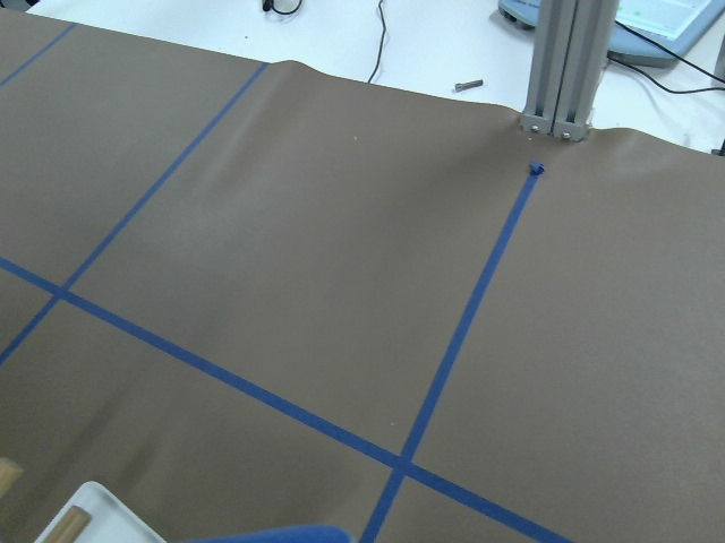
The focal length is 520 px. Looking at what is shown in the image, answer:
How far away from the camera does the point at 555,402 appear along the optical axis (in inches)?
16.11

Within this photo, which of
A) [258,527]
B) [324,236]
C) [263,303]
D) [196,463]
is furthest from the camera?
[324,236]

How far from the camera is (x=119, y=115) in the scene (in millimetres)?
704

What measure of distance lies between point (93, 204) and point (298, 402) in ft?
1.202

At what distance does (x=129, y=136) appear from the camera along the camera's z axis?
2.217 ft

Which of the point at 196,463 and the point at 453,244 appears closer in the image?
the point at 196,463

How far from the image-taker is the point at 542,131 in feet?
1.825

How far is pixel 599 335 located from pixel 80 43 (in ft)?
2.829

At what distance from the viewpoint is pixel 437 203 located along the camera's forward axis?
537 millimetres

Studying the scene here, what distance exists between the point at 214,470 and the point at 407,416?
0.161 metres

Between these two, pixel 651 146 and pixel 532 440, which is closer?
pixel 532 440

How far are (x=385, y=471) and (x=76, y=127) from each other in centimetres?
61.3

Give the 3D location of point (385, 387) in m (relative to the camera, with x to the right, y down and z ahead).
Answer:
(0.018, 0.098, 0.438)

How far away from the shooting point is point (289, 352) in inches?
18.49

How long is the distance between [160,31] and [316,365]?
2.800ft

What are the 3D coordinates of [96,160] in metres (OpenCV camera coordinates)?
(-0.336, -0.139, 0.659)

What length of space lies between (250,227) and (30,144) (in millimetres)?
377

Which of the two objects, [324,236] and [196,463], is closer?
[196,463]

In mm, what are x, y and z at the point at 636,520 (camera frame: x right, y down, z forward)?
(186, 172, 357)

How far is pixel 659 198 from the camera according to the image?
498mm

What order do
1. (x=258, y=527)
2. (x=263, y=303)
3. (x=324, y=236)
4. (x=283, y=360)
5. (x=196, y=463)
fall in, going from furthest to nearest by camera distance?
1. (x=324, y=236)
2. (x=263, y=303)
3. (x=283, y=360)
4. (x=196, y=463)
5. (x=258, y=527)

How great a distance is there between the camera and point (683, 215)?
48.4 cm

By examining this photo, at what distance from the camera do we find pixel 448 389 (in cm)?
42.8
